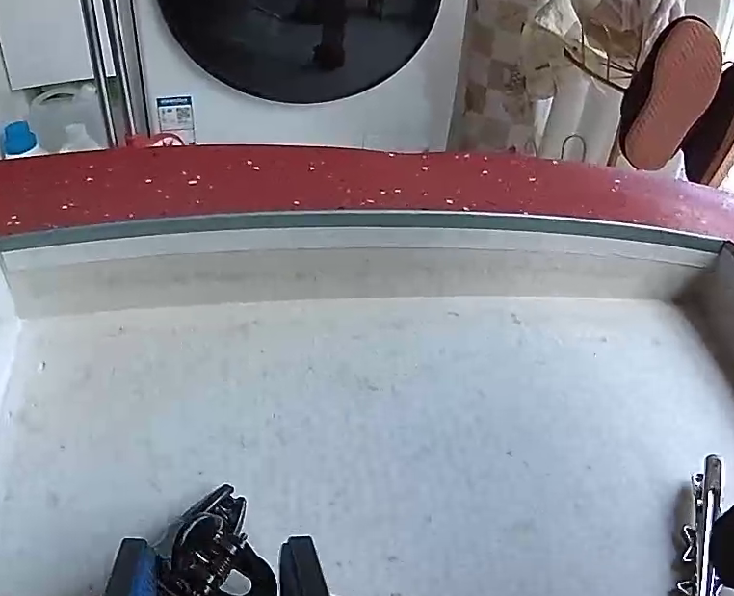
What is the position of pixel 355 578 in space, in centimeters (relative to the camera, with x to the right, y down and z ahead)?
(-0.1, 6.7, 13.4)

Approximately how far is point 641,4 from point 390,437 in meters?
0.885

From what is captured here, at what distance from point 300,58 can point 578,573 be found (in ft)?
3.391

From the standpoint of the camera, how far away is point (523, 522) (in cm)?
15.2

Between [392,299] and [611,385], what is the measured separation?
8.4 centimetres

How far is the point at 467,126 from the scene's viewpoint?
1.250 metres

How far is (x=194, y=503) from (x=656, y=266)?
0.650 ft

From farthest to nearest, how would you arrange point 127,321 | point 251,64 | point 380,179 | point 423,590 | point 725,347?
point 251,64 → point 380,179 → point 725,347 → point 127,321 → point 423,590

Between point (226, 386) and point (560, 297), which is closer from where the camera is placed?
point (226, 386)

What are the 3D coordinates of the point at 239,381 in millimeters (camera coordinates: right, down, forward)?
(-38, 25, 174)

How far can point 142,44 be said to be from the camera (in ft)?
3.144

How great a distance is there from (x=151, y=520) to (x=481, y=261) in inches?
5.44

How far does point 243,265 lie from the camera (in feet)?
0.623

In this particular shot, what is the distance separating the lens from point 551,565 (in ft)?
0.469

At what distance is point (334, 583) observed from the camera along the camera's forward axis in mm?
132

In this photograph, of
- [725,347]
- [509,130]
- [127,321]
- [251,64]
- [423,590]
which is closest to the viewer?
[423,590]

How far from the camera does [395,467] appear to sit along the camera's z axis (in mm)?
159

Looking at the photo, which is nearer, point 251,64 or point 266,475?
point 266,475

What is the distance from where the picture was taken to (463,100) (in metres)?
1.216

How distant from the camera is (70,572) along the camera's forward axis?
0.122m

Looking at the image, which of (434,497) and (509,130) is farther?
(509,130)

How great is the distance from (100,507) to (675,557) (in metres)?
0.167

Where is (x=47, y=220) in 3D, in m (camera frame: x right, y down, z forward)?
(-0.138, -0.039, 0.235)
